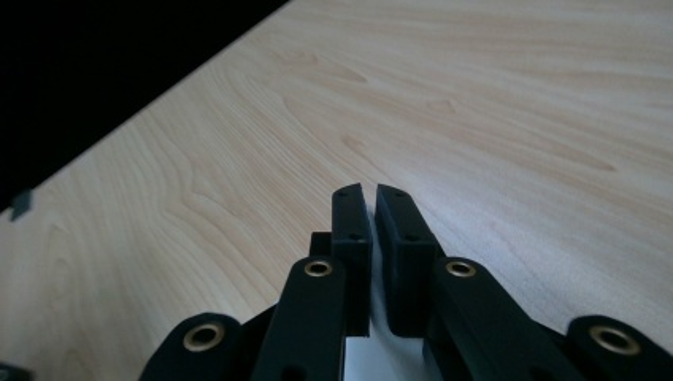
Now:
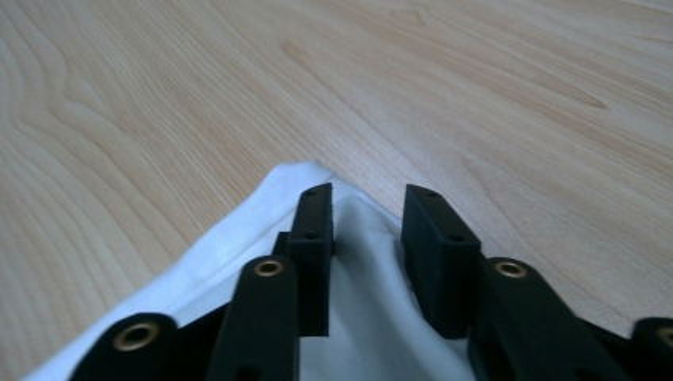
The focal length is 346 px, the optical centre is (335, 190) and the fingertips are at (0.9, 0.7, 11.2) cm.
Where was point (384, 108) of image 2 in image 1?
[425, 184]
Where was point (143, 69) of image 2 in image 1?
[244, 166]
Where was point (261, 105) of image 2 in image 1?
[330, 188]
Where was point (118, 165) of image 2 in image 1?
[230, 240]
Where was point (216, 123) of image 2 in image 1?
[298, 204]
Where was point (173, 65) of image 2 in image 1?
[265, 162]
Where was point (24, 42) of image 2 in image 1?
[164, 153]
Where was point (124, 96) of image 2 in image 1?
[232, 188]
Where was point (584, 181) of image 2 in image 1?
[597, 236]
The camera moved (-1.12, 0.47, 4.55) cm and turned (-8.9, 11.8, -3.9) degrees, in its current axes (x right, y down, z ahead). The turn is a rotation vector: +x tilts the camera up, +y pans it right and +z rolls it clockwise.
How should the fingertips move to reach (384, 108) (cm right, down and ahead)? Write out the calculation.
In image 1: (425, 184)
Lens distortion: small
With the camera's turn undone = (425, 184) rotated by (8.9, -11.8, 3.9) degrees = (354, 134)
Disparity in x = 354 - 384 = -30 px
Pixels from centre = 354 - 335 = 19 px
Depth = (focal length × move right - pixels from centre × move ahead) / disparity = (346 × (-1.12) - 19 × 4.55) / (-30) = (-387.52 - 86.45) / (-30) = -473.97 / (-30) = 15.8 cm
Right of the camera = (x - centre x) × depth / focal length = (384 - 335) × 15.8 / 346 = 2.2 cm
Down from the camera = (y - centre y) × depth / focal length = (108 - 190) × 15.8 / 346 = -3.7 cm
From the fingertips = (right, down, depth) - fingertips = (2.2, -3.7, 15.8) - (0.9, 0.7, 11.2) = (1.3, -4.4, 4.6) cm
Is that point where the fingertips would close? no
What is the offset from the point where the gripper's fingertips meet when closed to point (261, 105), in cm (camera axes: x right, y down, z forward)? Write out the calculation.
In image 1: (330, 188)
Lens distortion: small
With the camera's turn undone = (330, 188) rotated by (8.9, -11.8, 3.9) degrees = (259, 130)
Disparity in y = 130 - 105 = 25 px
Pixels from centre = 130 - 190 = -60 px
Depth = (focal length × move down - pixels from centre × move ahead) / disparity = (346 × 0.47 - (-60) × 4.55) / 25 = (162.62 - (-273)) / 25 = 435.62 / 25 = 17.4 cm
Right of the camera = (x - centre x) × depth / focal length = (261 - 335) × 17.4 / 346 = -3.7 cm
Down from the camera = (y - centre y) × depth / focal length = (105 - 190) × 17.4 / 346 = -4.3 cm
From the fingertips = (right, down, depth) - fingertips = (-3.7, -4.3, 17.4) - (0.9, 0.7, 11.2) = (-4.6, -5.0, 6.2) cm
Is that point where the fingertips would close? no
